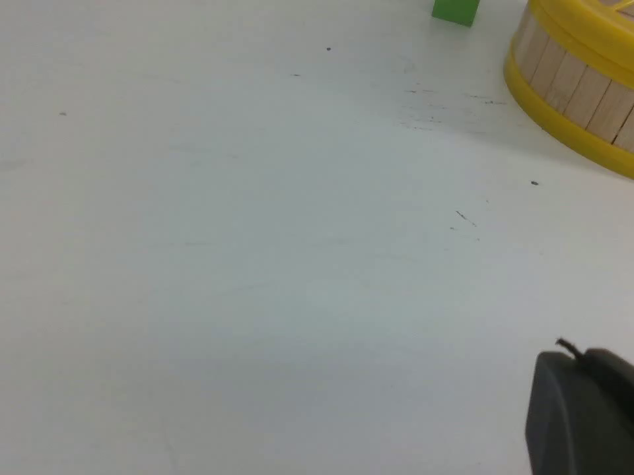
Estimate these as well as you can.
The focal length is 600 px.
* **camera depth of the spot at (281, 43):** 42.4 centimetres
* **proximity winner the spot at (466, 142) vs the spot at (563, 320):** the spot at (563, 320)
* **depth reading for the spot at (363, 127):** 36.3 centimetres
* **range to the spot at (451, 253):** 29.4 centimetres
* **depth reading for the spot at (570, 88):** 37.0 centimetres
* **dist the spot at (466, 142) to the spot at (570, 88):** 7.4 centimetres
* **the spot at (615, 188) z-depth:** 35.7 centimetres
